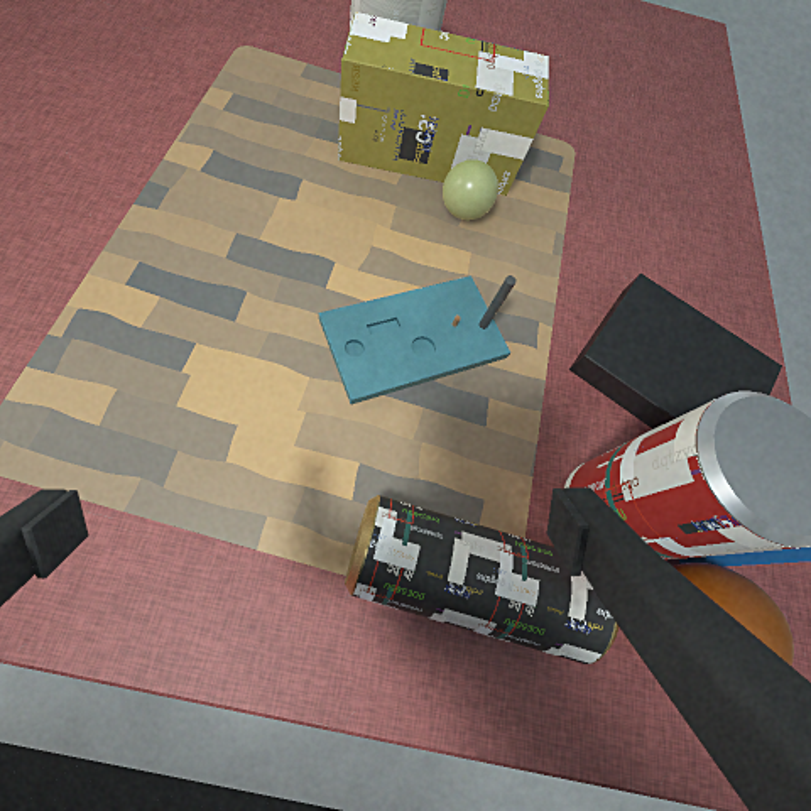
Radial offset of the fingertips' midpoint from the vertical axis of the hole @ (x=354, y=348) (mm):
137
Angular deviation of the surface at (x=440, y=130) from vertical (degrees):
0
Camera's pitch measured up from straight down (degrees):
24
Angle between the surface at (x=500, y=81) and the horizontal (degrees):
0
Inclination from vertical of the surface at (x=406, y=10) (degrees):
0
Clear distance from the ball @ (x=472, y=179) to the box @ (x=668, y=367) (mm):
121
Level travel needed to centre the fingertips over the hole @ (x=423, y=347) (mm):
154
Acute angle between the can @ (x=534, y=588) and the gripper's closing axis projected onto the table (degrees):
15
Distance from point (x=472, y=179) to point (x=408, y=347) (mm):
138
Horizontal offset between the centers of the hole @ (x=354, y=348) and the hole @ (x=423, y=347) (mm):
48
